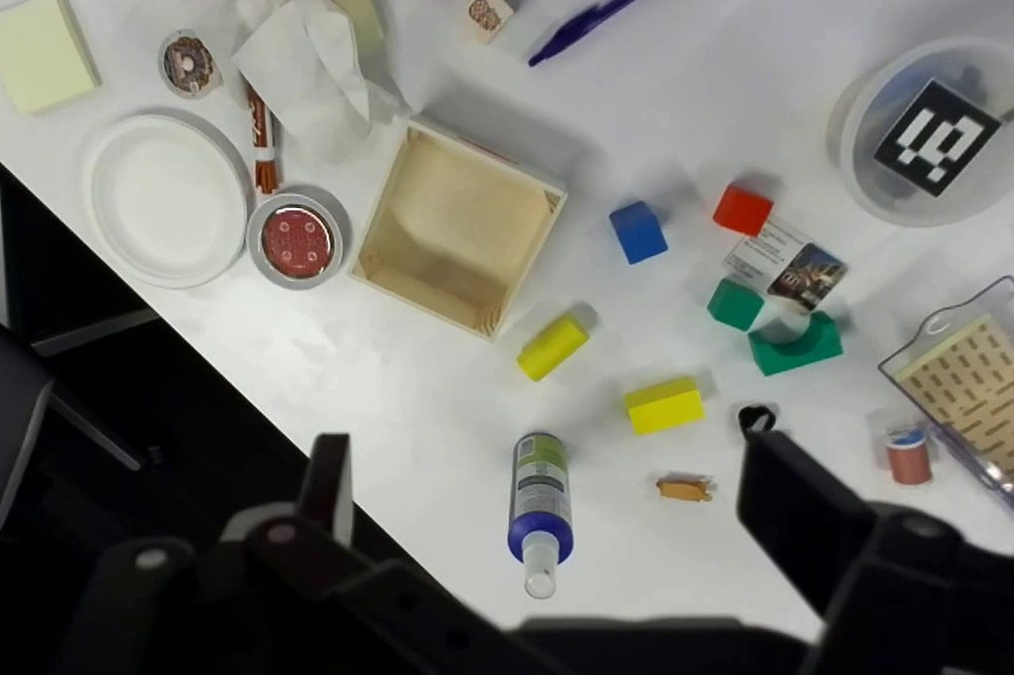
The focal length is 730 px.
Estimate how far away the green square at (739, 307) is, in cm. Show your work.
True size ≈ 3.7 cm
Edge pixels: (713, 294), (757, 316)
Size in pixels = √((757 − 713)² + (316 − 294)²) = 49 px
Depth = focal length × true size / size in pixels = 730 × 3.7 / 49 = 55.1 cm
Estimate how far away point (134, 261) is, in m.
0.676
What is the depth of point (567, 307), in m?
0.633
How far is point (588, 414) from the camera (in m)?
0.671
